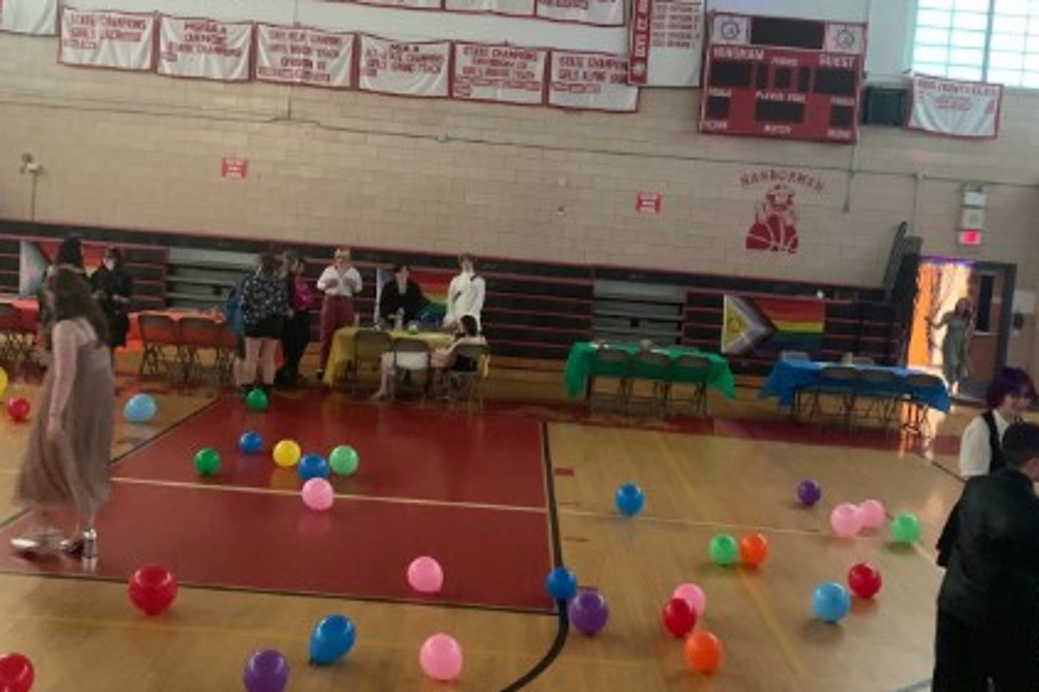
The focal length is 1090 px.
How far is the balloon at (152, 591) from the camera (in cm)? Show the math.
Edges: (152, 565), (152, 617)
Physical size ~ 24.7 cm
Size in the image = 617 - 565 = 52 px
Distance from the camera = focal length * physical size / size in the image = 1090 * 24.7 / 52 = 517.8 cm
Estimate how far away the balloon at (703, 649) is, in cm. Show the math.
Edges: (703, 629), (703, 674)
Physical size ~ 20.6 cm
Size in the image = 674 - 629 = 45 px
Distance from the camera = focal length * physical size / size in the image = 1090 * 20.6 / 45 = 499.0 cm
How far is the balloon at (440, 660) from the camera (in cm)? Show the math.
Edges: (440, 632), (440, 682)
Physical size ~ 21.6 cm
Size in the image = 682 - 632 = 50 px
Distance from the camera = focal length * physical size / size in the image = 1090 * 21.6 / 50 = 470.9 cm
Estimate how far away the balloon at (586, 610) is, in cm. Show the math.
Edges: (590, 588), (590, 638)
Physical size ~ 24.5 cm
Size in the image = 638 - 588 = 50 px
Distance from the camera = focal length * physical size / size in the image = 1090 * 24.5 / 50 = 534.1 cm
